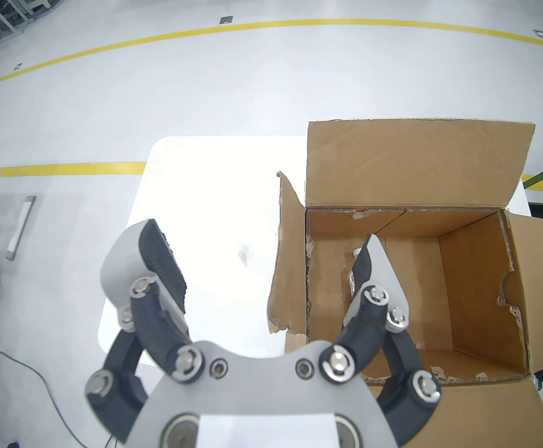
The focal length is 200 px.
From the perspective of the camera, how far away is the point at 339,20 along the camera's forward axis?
157.8 cm

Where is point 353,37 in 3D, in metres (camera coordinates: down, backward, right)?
(-1.488, -1.495, 0.692)

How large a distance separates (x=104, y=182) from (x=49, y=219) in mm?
460

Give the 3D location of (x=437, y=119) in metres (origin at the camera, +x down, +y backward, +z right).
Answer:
(-0.135, -0.241, 0.218)

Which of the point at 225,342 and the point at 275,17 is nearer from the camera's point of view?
the point at 225,342

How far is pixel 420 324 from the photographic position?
382 mm

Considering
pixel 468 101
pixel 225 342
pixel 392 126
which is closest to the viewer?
pixel 392 126

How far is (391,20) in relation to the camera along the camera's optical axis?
1525mm

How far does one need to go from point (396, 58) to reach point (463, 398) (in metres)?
1.989

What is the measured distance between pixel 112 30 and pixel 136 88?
1172mm

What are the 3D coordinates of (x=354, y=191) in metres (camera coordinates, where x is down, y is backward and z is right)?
(-0.051, -0.300, 0.134)

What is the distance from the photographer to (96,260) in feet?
3.838

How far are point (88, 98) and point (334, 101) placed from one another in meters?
2.029

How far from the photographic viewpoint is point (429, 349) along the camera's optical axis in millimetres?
368

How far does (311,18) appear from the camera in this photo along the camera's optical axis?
161.8 centimetres

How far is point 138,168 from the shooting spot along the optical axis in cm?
133.5

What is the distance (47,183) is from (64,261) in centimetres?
68.2

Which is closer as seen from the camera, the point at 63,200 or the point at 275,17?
the point at 63,200

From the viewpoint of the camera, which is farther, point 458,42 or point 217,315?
point 458,42

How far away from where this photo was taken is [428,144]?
25.5cm

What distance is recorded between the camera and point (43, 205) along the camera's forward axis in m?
1.337

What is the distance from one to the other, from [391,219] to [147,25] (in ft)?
9.475

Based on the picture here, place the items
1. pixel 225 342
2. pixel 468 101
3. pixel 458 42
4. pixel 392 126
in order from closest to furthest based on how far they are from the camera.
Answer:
pixel 392 126, pixel 225 342, pixel 468 101, pixel 458 42
